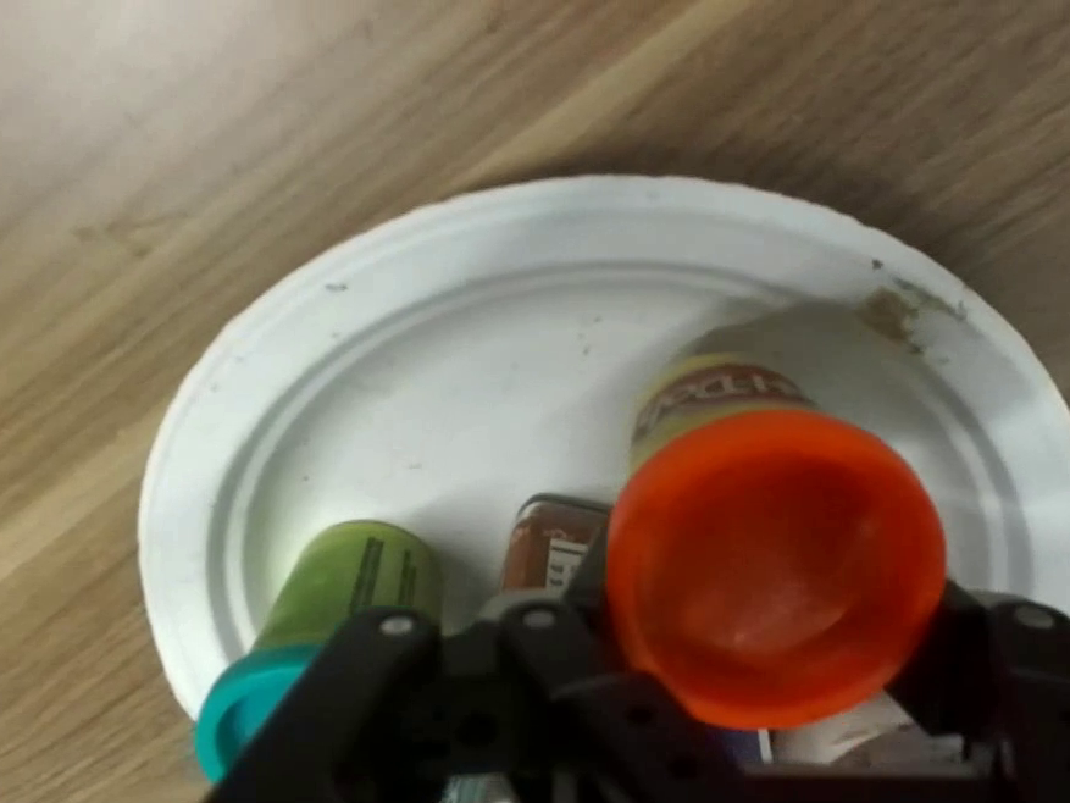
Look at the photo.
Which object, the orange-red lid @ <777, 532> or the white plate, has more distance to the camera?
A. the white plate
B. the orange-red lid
A. the white plate

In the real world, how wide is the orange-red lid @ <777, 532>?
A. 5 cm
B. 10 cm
A. 5 cm

